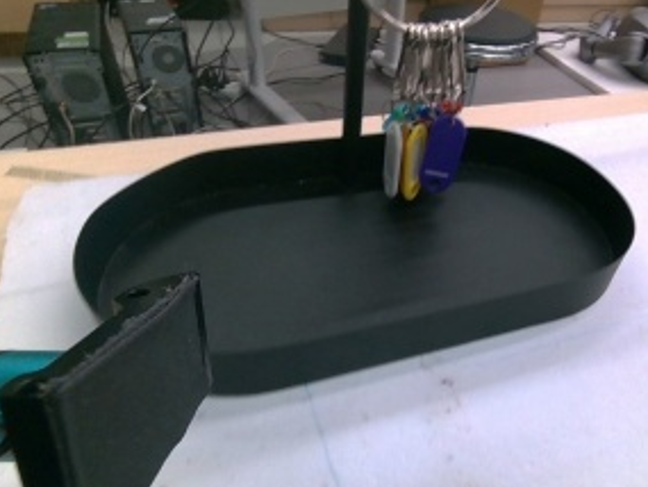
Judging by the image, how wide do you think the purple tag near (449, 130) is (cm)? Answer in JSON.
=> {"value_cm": 2.2}
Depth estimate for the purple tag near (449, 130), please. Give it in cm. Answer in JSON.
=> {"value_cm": 28.6}
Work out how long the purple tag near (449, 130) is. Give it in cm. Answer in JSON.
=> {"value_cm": 4.7}
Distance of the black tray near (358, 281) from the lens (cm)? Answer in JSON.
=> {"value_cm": 26.7}
